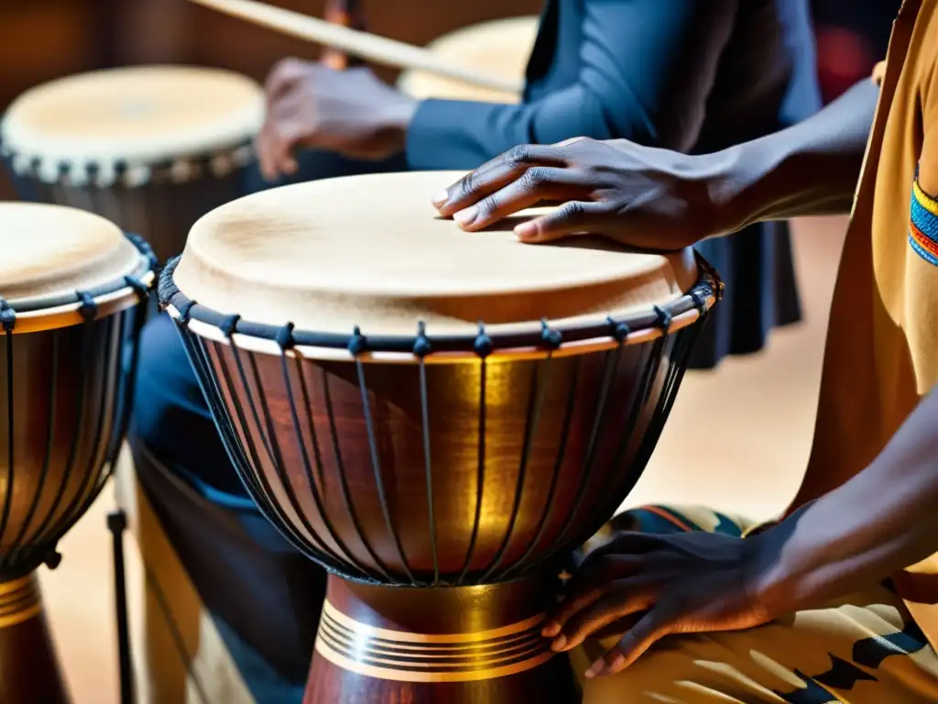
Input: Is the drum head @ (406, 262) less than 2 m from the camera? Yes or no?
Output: Yes.
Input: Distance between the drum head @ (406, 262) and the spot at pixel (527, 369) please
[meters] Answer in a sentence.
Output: Measured in 3D, the distance from the drum head @ (406, 262) to the spot at pixel (527, 369) is 0.10 m.
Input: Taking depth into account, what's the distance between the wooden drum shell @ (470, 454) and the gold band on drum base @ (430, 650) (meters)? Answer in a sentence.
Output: Measured in 3D, the distance from the wooden drum shell @ (470, 454) to the gold band on drum base @ (430, 650) is 0.17 m.
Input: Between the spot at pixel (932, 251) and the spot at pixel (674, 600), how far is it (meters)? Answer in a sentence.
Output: The segment joining the spot at pixel (674, 600) and the spot at pixel (932, 251) has a length of 0.28 m.
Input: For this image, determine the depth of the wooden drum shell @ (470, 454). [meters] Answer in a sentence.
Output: Relative to the camera, the wooden drum shell @ (470, 454) sits at a depth of 1.26 m.
